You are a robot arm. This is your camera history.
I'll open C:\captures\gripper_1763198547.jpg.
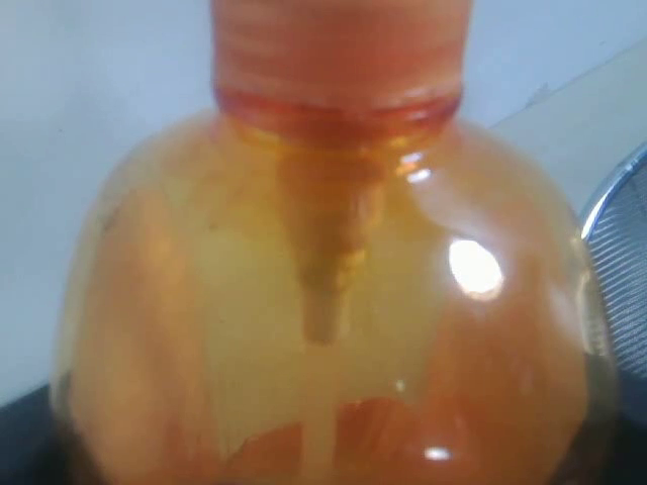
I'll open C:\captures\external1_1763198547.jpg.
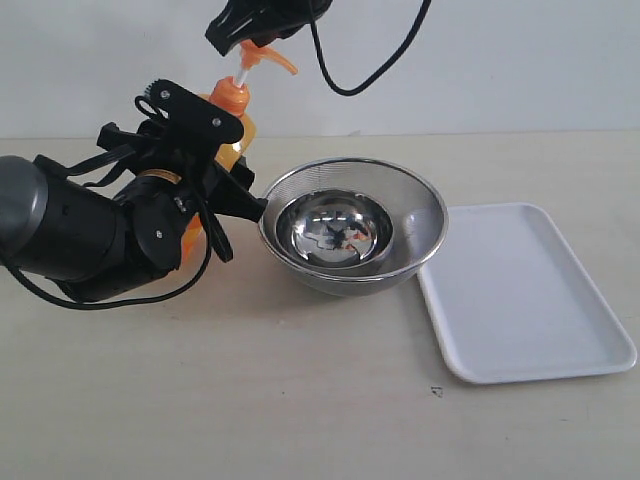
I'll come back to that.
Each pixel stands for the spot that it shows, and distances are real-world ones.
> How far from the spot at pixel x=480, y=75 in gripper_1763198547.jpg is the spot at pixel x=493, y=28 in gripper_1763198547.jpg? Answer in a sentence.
A string stretched from the spot at pixel x=493, y=28 in gripper_1763198547.jpg to the spot at pixel x=480, y=75 in gripper_1763198547.jpg would measure 3.4 centimetres.
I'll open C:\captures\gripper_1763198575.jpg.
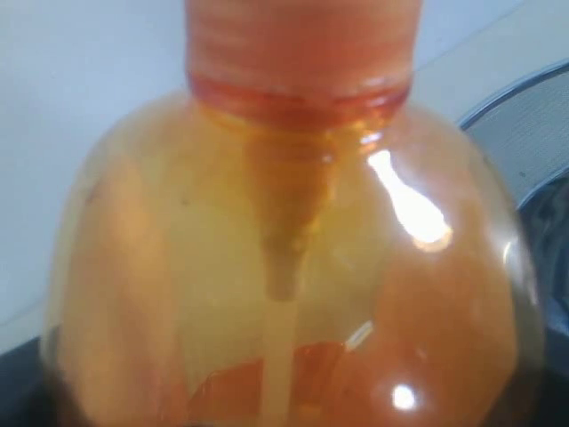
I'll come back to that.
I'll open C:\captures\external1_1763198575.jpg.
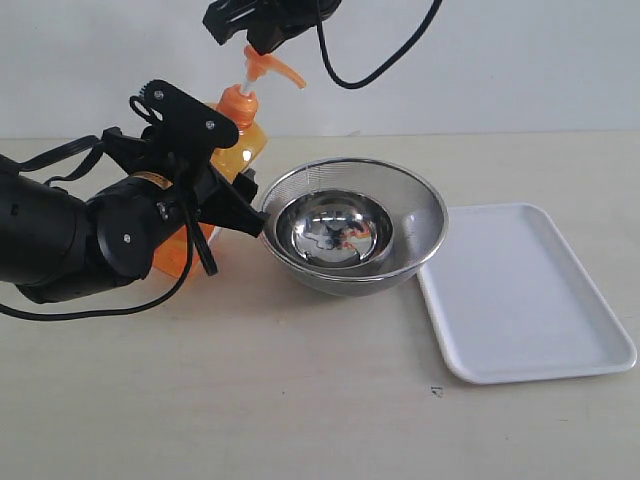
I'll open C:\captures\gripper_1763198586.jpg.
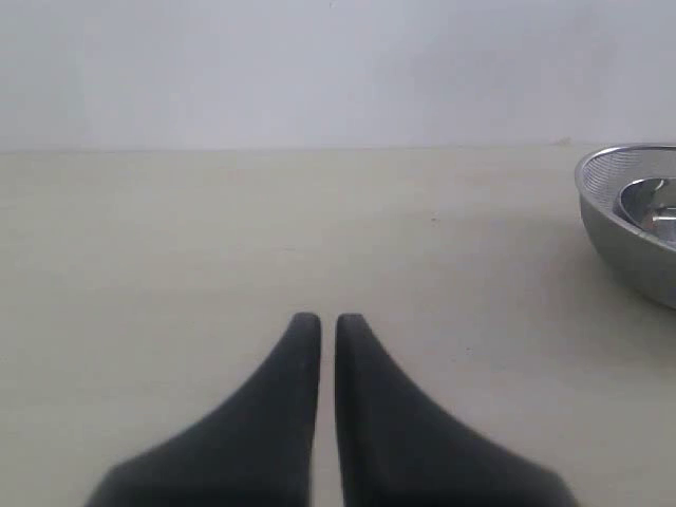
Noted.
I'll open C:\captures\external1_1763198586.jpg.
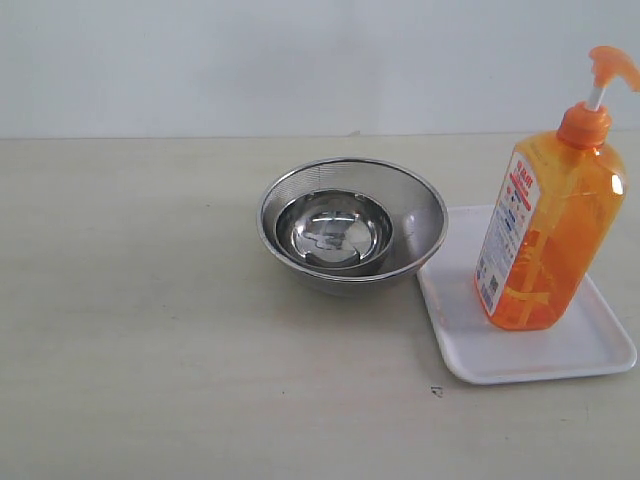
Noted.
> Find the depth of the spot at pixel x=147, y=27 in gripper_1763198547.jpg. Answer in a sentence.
The spot at pixel x=147, y=27 in gripper_1763198547.jpg is at a depth of 31.0 centimetres.
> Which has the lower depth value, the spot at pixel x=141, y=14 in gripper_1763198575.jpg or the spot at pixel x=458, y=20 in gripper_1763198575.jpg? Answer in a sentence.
Between the spot at pixel x=141, y=14 in gripper_1763198575.jpg and the spot at pixel x=458, y=20 in gripper_1763198575.jpg, the one that comes first in depth is the spot at pixel x=141, y=14 in gripper_1763198575.jpg.
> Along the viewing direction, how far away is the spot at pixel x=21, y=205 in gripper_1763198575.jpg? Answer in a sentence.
The spot at pixel x=21, y=205 in gripper_1763198575.jpg is at a depth of 38.3 centimetres.
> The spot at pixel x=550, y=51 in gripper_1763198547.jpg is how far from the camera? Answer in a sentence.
The spot at pixel x=550, y=51 in gripper_1763198547.jpg lies at roughly 38.1 centimetres from the camera.
